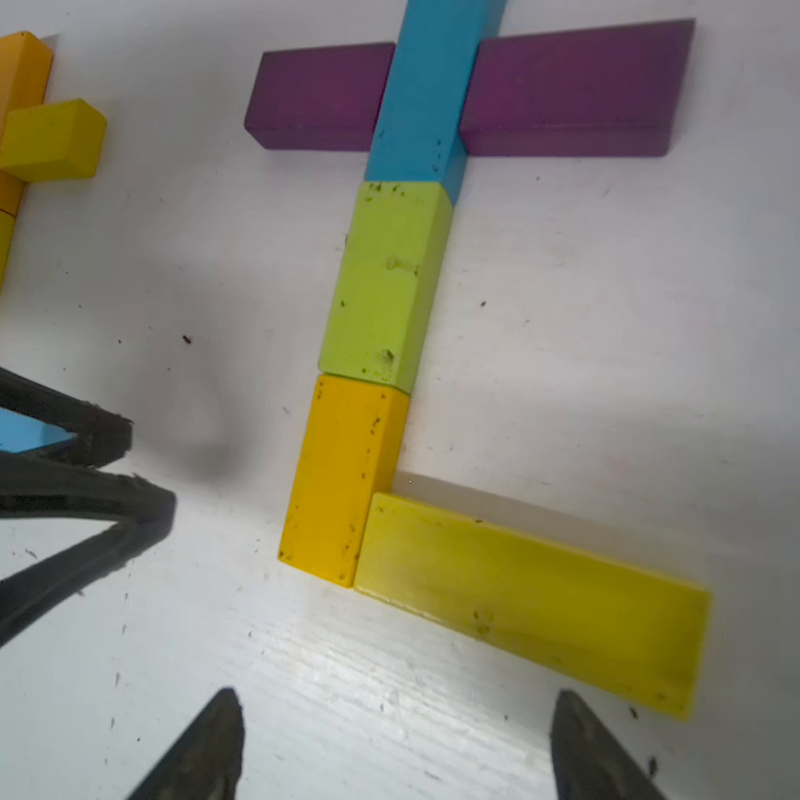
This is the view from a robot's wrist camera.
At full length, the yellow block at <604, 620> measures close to 8.8 cm.
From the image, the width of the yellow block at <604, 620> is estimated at 2.9 cm.
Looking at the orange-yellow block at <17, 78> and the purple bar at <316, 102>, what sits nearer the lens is the purple bar.
